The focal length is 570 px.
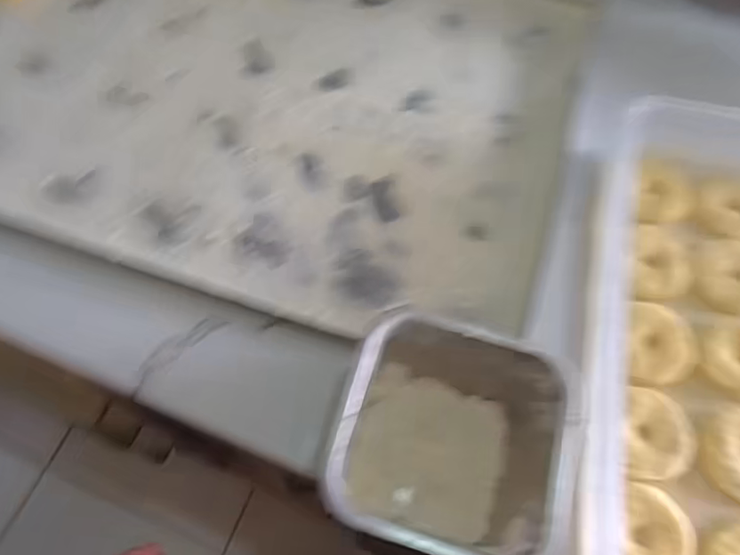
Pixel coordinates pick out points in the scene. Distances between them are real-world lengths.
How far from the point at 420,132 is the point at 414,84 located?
5.2 cm

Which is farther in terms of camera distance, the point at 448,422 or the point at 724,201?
the point at 724,201

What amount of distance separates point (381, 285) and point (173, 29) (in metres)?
0.325

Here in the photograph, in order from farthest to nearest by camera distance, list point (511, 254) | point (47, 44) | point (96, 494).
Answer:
point (96, 494) > point (47, 44) > point (511, 254)

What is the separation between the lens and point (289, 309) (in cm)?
41.0

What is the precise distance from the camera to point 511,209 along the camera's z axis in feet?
1.486

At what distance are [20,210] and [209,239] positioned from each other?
0.488ft

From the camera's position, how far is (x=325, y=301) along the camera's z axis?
16.37 inches

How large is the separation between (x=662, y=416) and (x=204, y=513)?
909 millimetres

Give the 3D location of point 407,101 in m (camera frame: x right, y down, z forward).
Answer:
(0.032, -0.156, 0.501)

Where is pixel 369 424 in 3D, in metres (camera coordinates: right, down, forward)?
(-0.001, 0.093, 0.364)

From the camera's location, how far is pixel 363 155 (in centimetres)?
47.6

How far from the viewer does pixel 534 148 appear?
479 millimetres

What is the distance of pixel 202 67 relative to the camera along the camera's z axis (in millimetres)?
510

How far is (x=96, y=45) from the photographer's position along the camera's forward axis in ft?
1.643

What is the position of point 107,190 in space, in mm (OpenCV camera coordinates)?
(-214, -71, 448)

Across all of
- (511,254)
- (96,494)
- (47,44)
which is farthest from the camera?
(96,494)

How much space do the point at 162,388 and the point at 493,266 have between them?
25.4 cm

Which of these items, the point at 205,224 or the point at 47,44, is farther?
the point at 47,44

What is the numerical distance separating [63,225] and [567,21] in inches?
18.48

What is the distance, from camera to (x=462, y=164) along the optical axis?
0.476 metres

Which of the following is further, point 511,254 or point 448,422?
point 511,254

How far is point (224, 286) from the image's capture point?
1.363ft
